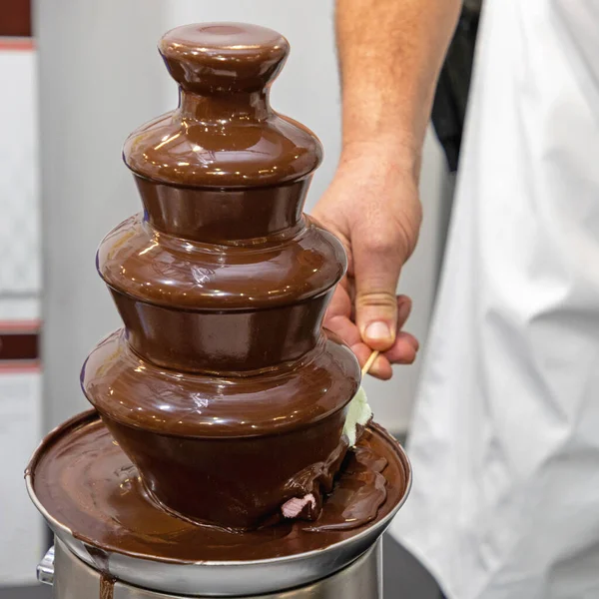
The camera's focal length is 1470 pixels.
the depth at the multi-tier chocolate tower at <219, 363>, in inches?
Answer:
39.5 inches
